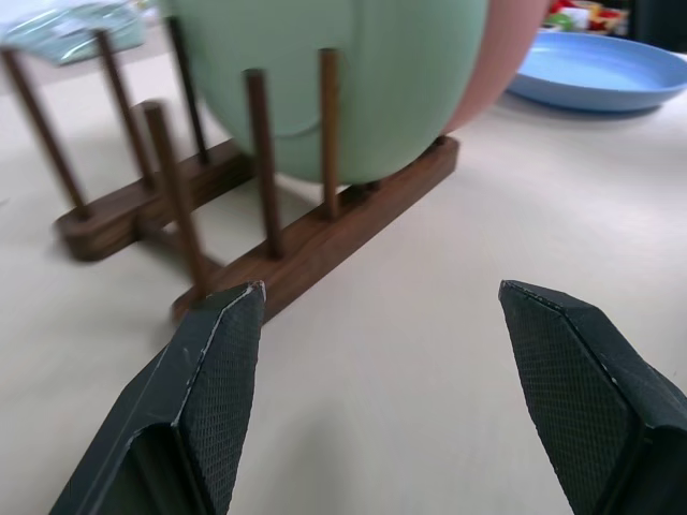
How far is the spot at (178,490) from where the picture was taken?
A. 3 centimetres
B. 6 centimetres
B.
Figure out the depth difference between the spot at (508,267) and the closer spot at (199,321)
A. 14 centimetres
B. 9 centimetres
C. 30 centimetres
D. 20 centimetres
A.
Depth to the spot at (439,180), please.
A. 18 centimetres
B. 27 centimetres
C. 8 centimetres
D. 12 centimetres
B.
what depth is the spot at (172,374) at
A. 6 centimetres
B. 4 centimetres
A.
